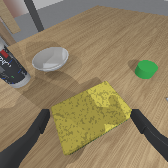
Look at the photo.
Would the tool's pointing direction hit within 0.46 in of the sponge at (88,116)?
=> No
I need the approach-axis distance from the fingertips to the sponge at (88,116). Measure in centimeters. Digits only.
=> 1.6
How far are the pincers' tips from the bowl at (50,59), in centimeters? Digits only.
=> 20.3
